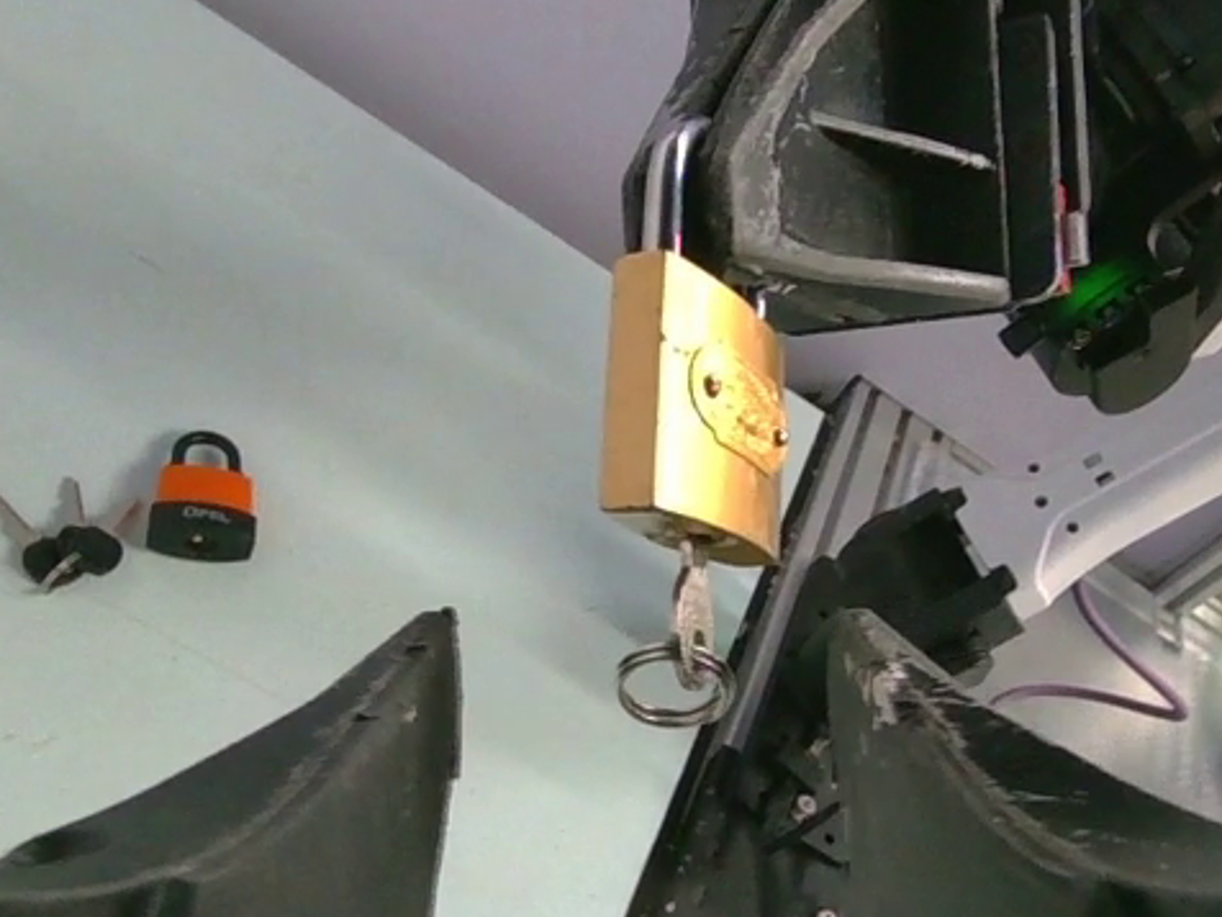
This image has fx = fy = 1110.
gripper aperture needed for the padlock seen at 204,494, in cm? Digits only.
4.2

